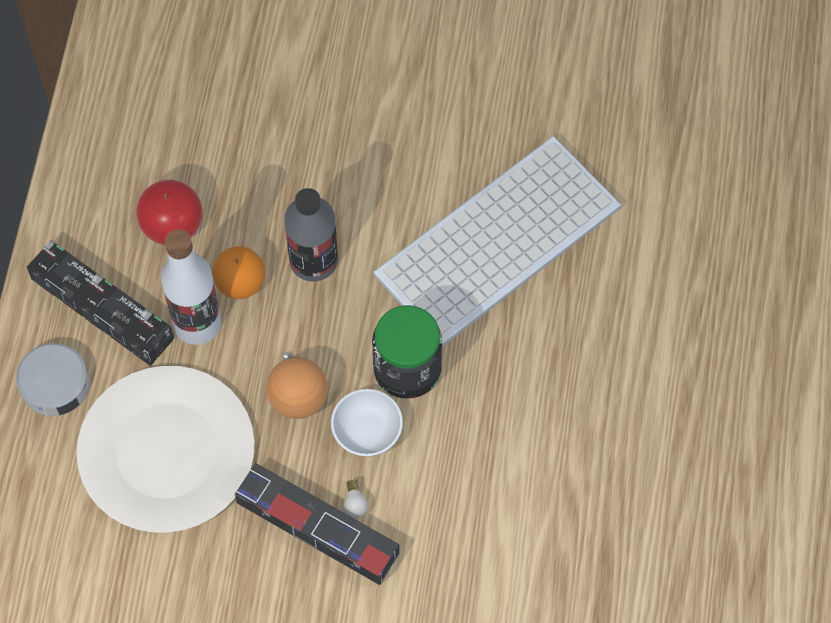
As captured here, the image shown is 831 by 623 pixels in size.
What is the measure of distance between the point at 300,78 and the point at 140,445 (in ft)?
1.78

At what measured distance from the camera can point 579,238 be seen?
2.59 m

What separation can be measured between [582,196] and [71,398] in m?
0.69

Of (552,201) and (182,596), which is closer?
(182,596)

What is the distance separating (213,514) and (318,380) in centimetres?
20.2

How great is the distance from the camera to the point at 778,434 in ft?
8.19

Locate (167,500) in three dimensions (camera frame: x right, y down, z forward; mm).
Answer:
(-296, 226, 2454)

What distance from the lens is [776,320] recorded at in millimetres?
2556

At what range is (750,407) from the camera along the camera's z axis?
250.9 cm

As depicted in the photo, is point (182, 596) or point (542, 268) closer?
point (182, 596)

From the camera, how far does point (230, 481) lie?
2.46m

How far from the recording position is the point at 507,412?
2.51m

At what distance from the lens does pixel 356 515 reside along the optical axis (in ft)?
7.98

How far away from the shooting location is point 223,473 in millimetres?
2462

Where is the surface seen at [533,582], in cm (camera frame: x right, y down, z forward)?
(13.9, 31.9, 241.9)

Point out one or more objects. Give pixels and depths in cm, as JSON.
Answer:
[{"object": "can", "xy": [53, 379], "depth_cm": 248.4}, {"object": "box", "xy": [100, 303], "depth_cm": 252.1}]

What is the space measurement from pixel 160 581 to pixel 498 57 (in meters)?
0.82
